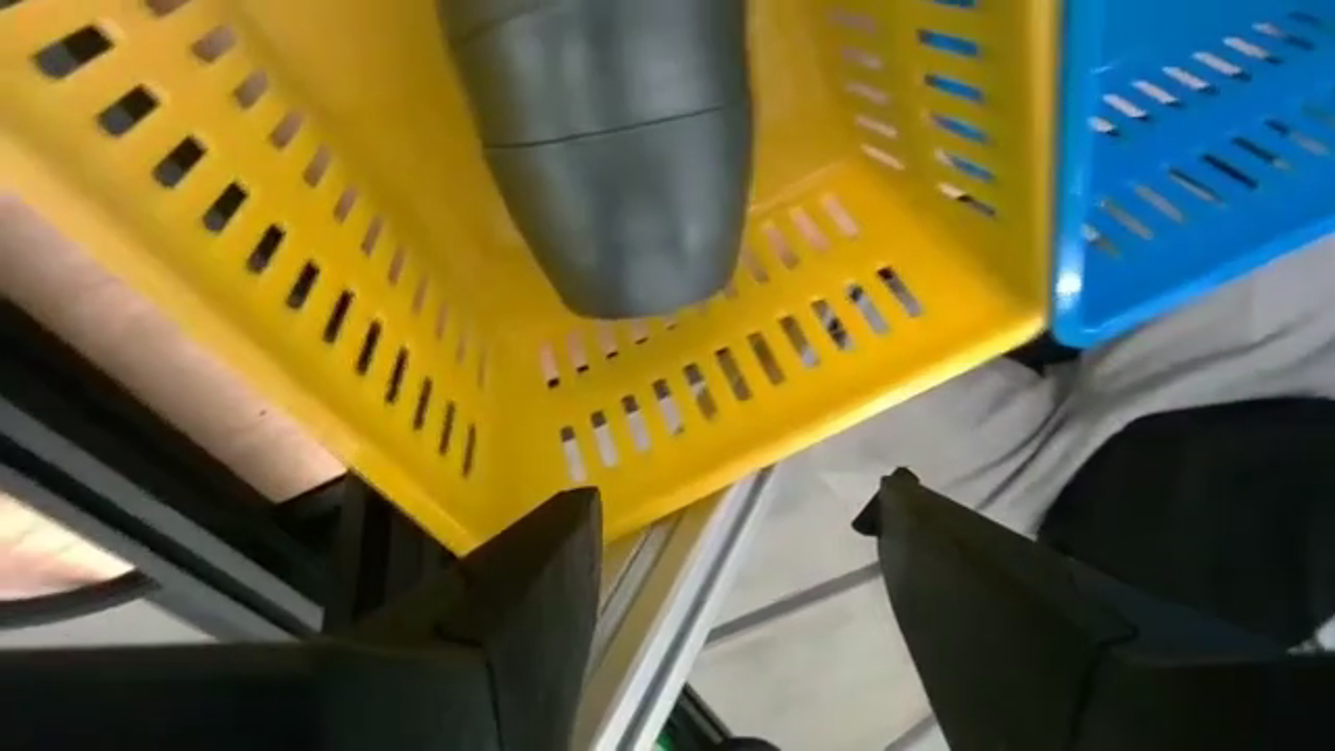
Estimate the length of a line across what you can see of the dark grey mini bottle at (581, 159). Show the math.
Physical size ≈ 3.6 cm
Edges: (489, 159), (747, 159)
Size in the image = 747 - 489 = 258 px
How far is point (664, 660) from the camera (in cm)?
11.1
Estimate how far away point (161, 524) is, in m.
0.13
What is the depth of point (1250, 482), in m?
0.51
